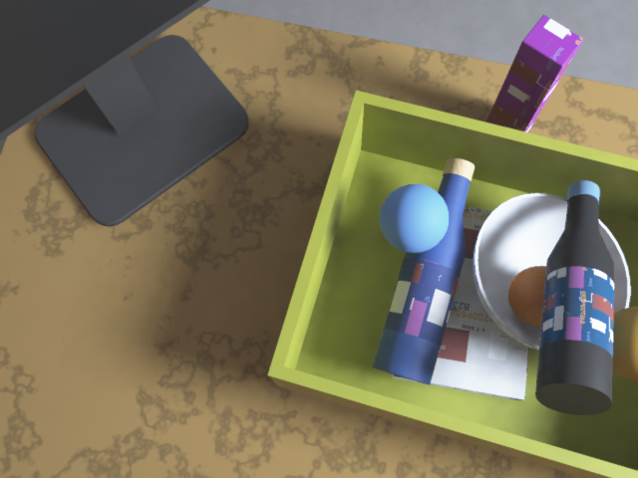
> What depth would a depth sensor at the camera report for the monitor @ [140, 122] in cm?
82.7
> How far are the spot at [487, 438] and the ball @ [414, 218] from each other in cm?
20.6
> Compute the depth of the bottle @ [427, 290] in camera coordinates. (Unit: cm)
67.9
> What distance is the ball @ [414, 218] from the camera at in cm?
63.8
